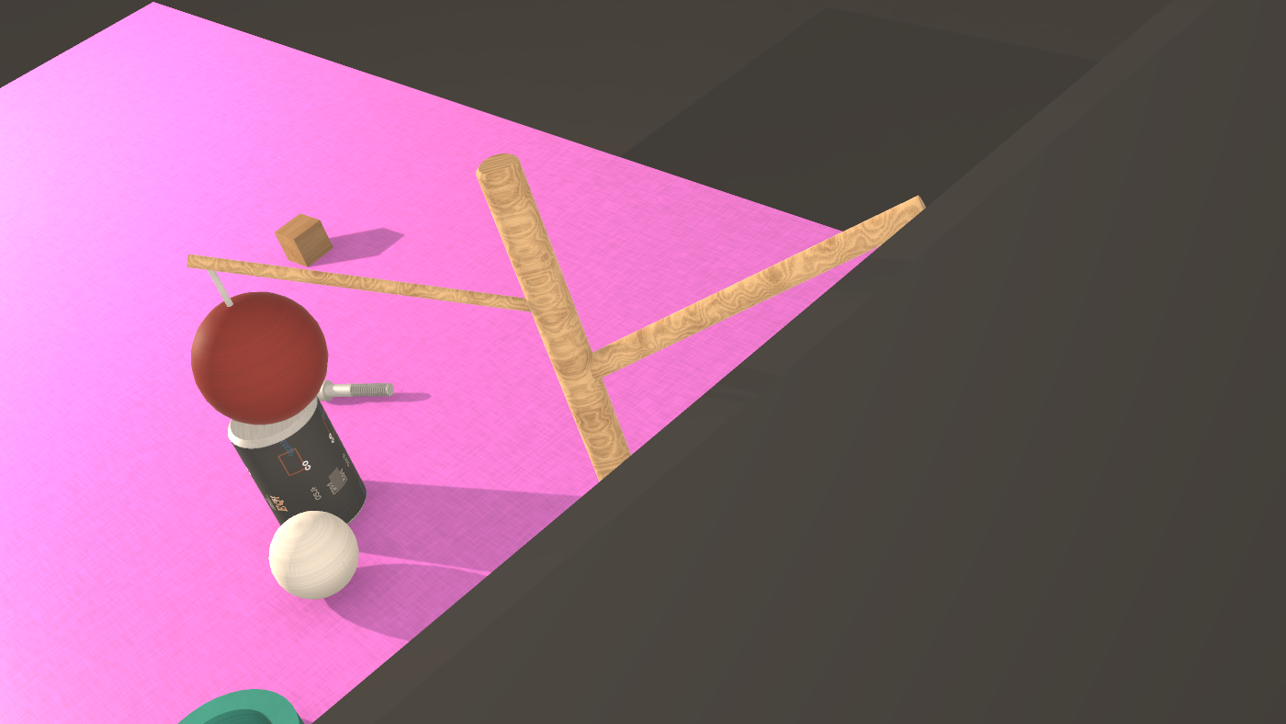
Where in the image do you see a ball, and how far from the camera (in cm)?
(313, 555), 112.0 cm

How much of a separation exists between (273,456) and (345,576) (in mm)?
109

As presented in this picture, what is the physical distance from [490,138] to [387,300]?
290mm

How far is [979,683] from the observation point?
2.562 ft

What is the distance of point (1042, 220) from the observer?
0.687 meters

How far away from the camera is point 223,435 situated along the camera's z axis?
1.372 metres

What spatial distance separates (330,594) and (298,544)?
5.0cm

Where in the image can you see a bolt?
[354,390]

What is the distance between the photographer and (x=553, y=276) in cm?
72.4

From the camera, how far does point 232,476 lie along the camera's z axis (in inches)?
51.90

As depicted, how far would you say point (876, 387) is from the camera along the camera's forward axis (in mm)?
643

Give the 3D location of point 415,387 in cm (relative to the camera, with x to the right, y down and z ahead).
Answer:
(-20.2, 2.2, 134.7)

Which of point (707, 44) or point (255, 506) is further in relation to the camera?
point (707, 44)

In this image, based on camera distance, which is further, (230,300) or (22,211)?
(22,211)

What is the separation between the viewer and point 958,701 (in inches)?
30.41

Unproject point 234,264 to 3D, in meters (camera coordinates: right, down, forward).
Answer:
(-0.195, -0.047, 0.726)

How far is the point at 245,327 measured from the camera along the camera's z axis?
73.1cm

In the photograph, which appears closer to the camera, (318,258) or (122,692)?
(122,692)

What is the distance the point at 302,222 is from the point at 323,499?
0.462 m
